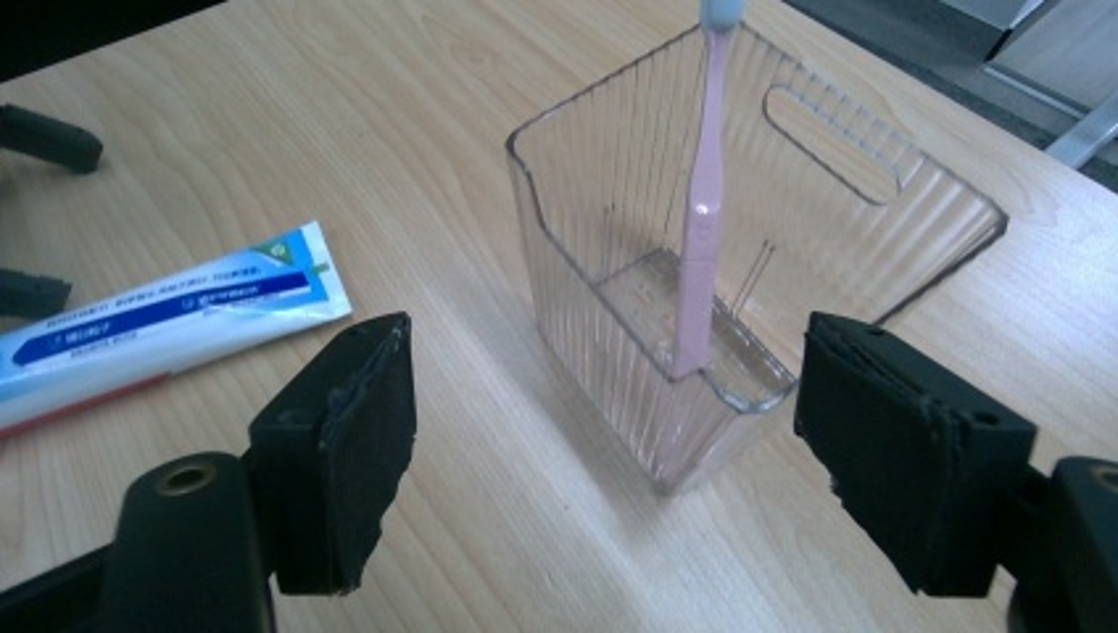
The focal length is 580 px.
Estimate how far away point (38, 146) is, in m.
0.293
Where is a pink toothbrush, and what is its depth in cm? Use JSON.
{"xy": [700, 217], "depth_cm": 19.5}
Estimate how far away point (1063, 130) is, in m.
1.186
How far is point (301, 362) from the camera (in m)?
0.254
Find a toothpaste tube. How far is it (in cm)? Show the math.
Location: (106, 349)
Edges: (145, 286), (175, 371)
Span in the image = sqrt((175 - 145)^2 + (371 - 286)^2) = 90 px
Real span ≈ 3.9 cm
Depth = focal length * real span / span in the image = 580 * 3.9 / 90 = 25.1 cm
